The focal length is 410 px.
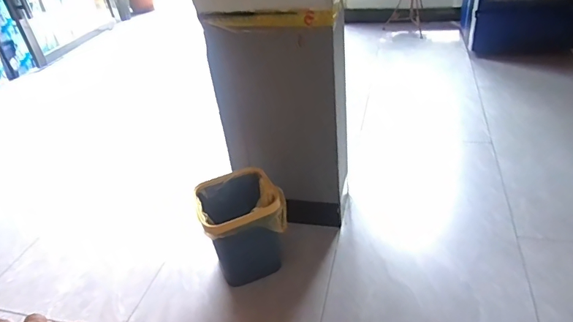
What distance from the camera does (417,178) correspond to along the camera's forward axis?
7.068 ft

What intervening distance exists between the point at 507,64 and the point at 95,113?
2.37 meters

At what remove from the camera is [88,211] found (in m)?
1.66

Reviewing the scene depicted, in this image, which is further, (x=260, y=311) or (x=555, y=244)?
(x=555, y=244)

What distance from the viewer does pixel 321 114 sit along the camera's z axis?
1.25m

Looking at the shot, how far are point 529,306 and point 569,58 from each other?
1.79 m

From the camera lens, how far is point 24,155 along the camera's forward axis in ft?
6.75

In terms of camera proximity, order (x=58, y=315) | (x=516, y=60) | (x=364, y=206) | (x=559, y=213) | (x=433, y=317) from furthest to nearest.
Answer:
(x=516, y=60), (x=364, y=206), (x=559, y=213), (x=58, y=315), (x=433, y=317)

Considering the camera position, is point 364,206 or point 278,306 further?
point 364,206

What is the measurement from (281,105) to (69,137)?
142.0 centimetres

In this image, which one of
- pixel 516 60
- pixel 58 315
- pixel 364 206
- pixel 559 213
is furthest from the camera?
pixel 516 60

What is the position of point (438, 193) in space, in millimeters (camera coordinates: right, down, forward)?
(674, 145, 1827)

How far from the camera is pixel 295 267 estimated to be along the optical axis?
134.2cm

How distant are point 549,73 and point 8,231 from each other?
2.78 m

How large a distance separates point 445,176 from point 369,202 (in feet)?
1.53

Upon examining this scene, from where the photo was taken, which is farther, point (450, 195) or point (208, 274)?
point (450, 195)

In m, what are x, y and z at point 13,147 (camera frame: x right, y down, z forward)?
(-1.409, -0.070, 2.121)

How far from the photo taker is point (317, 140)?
4.300 feet

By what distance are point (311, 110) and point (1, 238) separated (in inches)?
52.76

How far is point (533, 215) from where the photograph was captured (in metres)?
1.47

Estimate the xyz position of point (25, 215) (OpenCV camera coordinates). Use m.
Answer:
(-1.076, 0.225, 1.696)

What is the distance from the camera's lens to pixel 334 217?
4.734ft

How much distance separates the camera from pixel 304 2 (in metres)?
1.05
